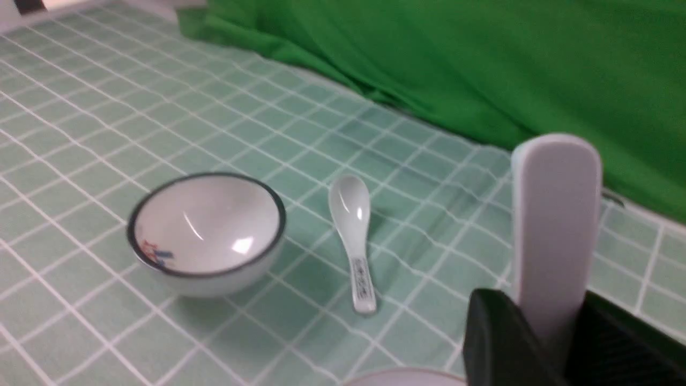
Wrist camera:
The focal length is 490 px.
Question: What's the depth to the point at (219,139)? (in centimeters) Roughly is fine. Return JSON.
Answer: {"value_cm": 54}

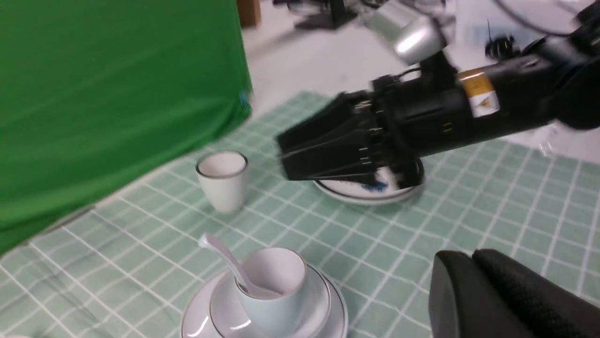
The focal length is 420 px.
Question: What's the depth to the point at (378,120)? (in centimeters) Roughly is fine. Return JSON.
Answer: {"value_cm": 31}

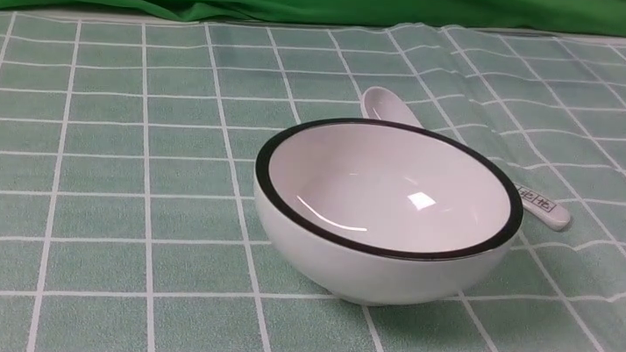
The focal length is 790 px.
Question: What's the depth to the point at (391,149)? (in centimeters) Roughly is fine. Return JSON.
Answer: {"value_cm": 40}

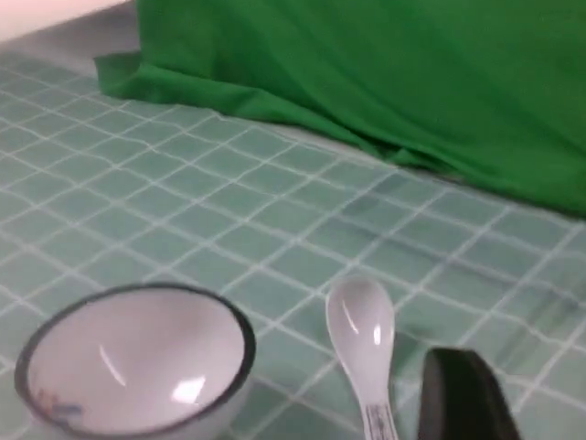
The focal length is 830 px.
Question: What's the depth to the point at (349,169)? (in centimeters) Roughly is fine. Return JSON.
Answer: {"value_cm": 65}

